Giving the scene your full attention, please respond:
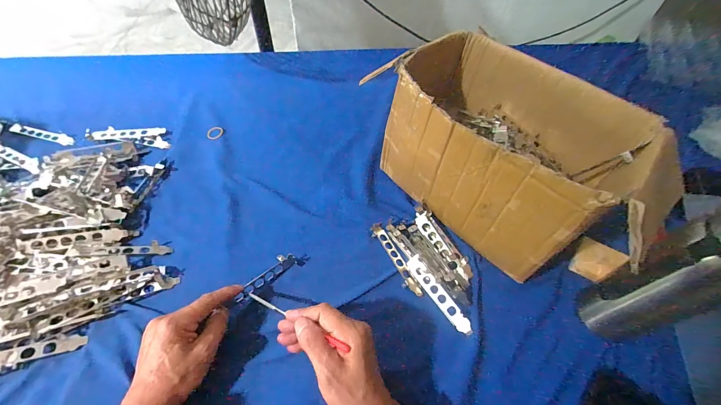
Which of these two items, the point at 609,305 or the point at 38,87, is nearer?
the point at 609,305

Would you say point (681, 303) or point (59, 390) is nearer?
point (681, 303)

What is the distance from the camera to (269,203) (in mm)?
525

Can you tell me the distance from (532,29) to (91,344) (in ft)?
4.43

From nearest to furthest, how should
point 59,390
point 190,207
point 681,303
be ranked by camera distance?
point 681,303, point 59,390, point 190,207

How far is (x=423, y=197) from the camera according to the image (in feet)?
1.60

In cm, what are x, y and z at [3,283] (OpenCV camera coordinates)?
(-43.4, 9.8, 38.0)

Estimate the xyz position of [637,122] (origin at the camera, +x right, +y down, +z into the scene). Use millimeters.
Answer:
(341, -98, 384)

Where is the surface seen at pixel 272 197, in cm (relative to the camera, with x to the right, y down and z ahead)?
(-14.9, -0.8, 53.3)

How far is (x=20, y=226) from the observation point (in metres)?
0.43

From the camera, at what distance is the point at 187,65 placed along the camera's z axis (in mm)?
745

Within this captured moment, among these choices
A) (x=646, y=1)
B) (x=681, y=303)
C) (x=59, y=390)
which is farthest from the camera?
(x=646, y=1)

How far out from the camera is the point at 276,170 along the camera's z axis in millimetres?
571

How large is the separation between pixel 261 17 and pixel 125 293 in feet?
2.31

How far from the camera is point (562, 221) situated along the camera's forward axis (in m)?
0.33

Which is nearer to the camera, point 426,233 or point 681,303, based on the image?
point 681,303

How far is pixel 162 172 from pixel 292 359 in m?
0.39

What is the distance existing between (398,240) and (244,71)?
571 millimetres

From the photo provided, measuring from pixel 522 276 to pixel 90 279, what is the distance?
1.856 ft

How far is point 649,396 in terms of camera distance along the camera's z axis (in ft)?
1.15

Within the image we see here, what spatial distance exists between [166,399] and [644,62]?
3.950 feet

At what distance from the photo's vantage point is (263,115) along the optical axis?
65.9 cm

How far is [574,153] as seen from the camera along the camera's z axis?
0.46 m
